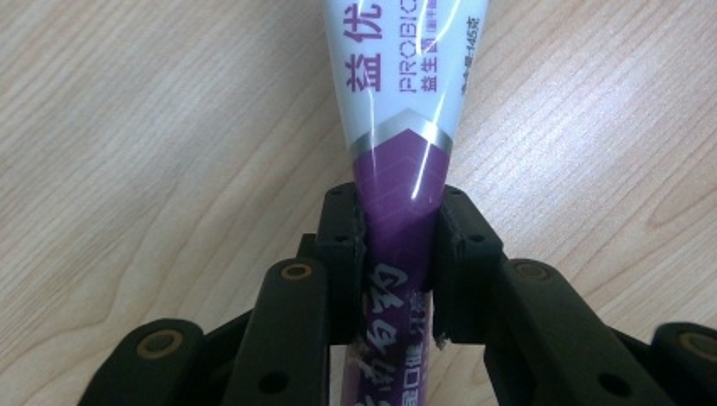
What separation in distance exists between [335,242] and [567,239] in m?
0.103

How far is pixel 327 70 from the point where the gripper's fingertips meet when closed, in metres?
0.058

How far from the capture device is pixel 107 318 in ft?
0.445

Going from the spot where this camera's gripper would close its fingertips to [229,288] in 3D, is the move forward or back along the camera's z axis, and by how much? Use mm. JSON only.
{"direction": "forward", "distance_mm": 22}

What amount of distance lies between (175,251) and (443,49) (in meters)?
0.113

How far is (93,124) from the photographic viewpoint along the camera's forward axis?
0.126m

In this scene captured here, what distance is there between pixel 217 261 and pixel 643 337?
6.58 inches

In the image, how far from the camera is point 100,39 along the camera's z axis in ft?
0.400

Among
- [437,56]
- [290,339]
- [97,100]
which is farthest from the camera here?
[97,100]

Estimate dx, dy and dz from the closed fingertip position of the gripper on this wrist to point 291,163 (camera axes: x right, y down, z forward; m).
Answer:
(-0.033, -0.022, 0.016)

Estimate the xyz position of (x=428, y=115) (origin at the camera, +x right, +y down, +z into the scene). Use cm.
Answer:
(1.5, -1.9, 7.9)

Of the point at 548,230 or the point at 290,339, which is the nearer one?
the point at 290,339

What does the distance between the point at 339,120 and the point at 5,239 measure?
0.415ft

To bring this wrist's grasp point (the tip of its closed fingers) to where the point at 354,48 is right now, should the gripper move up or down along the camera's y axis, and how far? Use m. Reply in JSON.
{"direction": "up", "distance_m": 0.040}

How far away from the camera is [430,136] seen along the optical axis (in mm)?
80

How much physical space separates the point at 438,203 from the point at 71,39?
13.2 cm

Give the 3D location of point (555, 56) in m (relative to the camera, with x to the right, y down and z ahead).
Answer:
(0.069, -0.051, 0.127)

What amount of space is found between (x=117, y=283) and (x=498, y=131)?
149 mm

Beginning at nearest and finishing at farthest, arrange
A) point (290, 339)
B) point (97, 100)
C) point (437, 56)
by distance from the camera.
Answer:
point (290, 339) → point (437, 56) → point (97, 100)

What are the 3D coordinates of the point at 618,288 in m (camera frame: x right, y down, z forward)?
(0.100, 0.033, 0.140)

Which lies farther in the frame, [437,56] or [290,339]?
[437,56]

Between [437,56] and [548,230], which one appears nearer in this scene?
[437,56]

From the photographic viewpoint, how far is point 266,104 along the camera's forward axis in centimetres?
12.7

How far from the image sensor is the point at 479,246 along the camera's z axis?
0.074m

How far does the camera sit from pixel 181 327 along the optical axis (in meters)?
0.061

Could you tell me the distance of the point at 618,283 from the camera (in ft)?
0.459

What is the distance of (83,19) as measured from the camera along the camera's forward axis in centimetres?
12.1
